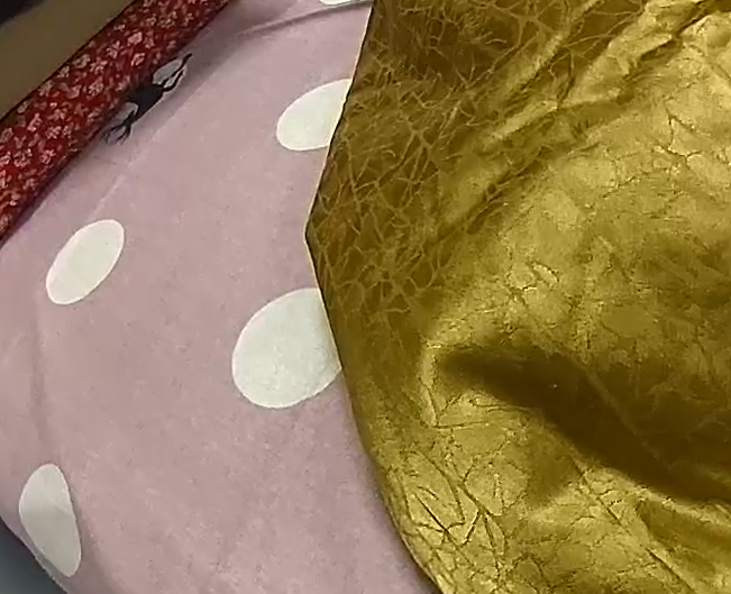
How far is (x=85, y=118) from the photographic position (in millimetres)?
531

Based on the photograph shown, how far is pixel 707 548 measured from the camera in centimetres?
21.4

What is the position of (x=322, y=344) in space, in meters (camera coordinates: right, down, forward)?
(-0.024, 0.026, 0.393)

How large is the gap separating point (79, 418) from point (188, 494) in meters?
0.108

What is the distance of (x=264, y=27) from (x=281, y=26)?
0.016 meters

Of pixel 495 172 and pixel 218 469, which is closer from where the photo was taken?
pixel 495 172

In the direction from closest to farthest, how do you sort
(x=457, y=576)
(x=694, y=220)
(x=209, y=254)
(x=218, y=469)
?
1. (x=694, y=220)
2. (x=457, y=576)
3. (x=218, y=469)
4. (x=209, y=254)

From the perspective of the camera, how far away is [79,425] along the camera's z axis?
16.69 inches

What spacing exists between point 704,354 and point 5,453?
1.472 feet

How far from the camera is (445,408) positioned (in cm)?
25.4

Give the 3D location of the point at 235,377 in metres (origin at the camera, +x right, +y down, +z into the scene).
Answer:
(-0.078, 0.045, 0.402)

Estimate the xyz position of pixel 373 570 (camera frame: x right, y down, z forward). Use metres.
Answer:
(0.001, 0.132, 0.317)

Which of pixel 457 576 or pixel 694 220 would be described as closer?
pixel 694 220

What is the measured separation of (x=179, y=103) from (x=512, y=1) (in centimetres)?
33.8

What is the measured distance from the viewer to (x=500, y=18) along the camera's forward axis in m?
0.290

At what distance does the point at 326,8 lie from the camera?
21.31 inches

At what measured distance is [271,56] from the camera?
53.3cm

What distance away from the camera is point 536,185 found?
24.2 centimetres

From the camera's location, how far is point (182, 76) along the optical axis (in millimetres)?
559

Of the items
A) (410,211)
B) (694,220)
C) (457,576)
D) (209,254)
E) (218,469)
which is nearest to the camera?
(694,220)

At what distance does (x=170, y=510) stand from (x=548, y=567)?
0.232 meters

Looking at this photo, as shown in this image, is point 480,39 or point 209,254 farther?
point 209,254

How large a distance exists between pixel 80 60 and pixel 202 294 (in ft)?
0.820
